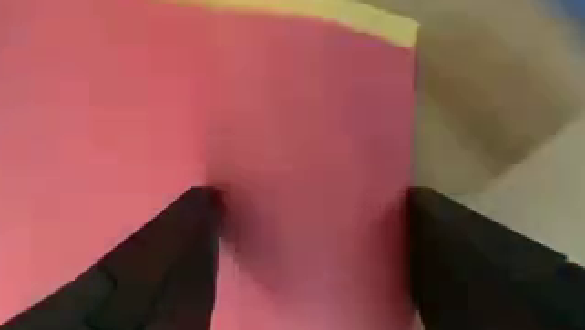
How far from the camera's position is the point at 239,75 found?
11.7 cm

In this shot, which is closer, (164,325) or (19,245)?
(164,325)

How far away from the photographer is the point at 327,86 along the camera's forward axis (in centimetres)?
11.3

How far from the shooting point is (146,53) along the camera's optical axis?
0.125m

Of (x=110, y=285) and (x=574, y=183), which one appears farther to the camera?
(x=574, y=183)

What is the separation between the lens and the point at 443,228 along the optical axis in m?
0.090

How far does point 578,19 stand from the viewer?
10.5 centimetres

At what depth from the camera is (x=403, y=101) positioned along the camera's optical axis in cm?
11.2

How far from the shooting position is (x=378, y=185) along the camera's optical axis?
4.47 inches

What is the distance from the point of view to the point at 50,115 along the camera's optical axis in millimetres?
137

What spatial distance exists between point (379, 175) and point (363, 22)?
29 millimetres

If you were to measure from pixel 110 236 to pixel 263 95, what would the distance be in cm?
5.3

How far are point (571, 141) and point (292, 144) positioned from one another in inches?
1.99

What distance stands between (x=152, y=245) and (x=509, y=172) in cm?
6.8

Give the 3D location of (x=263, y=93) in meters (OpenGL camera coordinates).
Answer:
(-0.006, 0.014, -0.116)

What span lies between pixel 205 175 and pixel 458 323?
0.058 meters

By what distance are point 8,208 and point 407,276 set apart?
99mm

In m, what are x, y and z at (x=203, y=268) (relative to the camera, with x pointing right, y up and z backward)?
(-0.013, -0.015, -0.088)

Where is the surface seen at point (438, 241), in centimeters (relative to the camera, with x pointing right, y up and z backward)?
(2.2, -1.1, -9.2)

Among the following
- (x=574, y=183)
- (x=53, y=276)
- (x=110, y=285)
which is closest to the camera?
(x=110, y=285)

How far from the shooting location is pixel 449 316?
0.294ft

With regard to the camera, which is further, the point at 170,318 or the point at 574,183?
the point at 574,183

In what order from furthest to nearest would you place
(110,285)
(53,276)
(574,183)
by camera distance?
(53,276) > (574,183) > (110,285)
